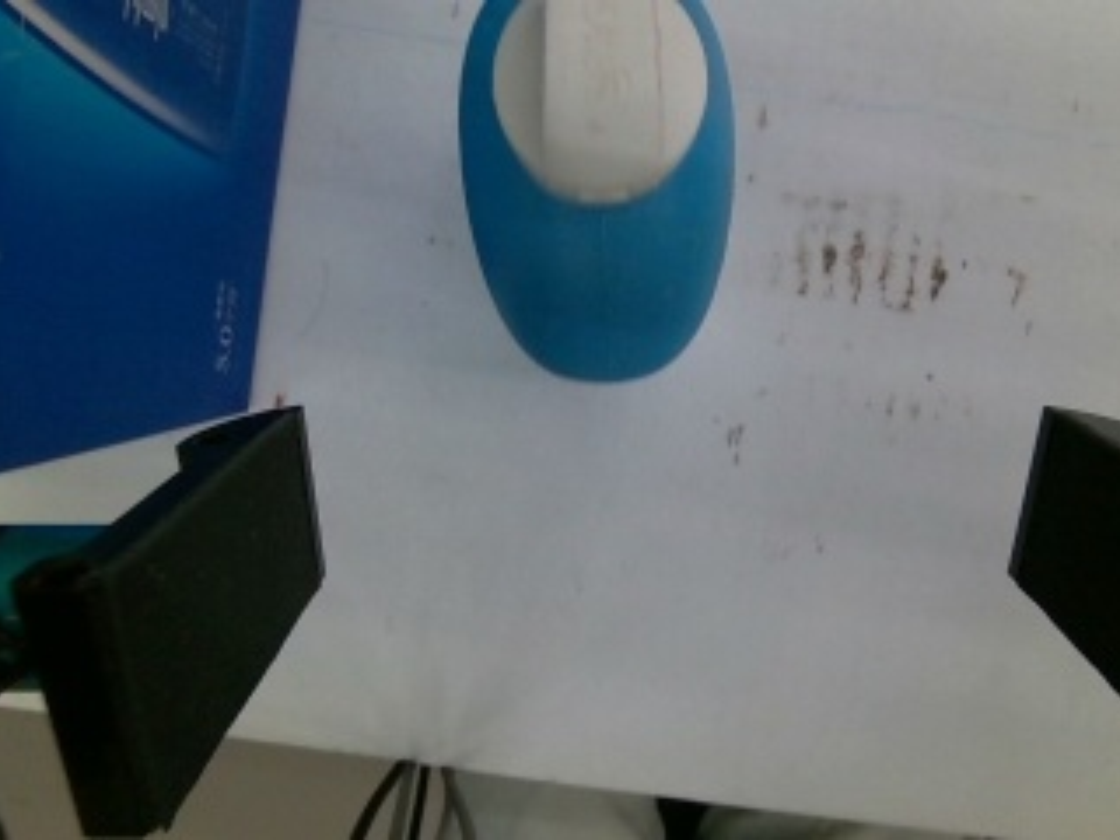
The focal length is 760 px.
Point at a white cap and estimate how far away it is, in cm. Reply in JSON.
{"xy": [600, 61], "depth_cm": 11.1}
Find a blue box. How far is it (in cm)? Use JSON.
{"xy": [71, 131], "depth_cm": 18.0}
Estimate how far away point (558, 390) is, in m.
0.310
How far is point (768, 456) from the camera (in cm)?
31.6
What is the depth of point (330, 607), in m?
0.320
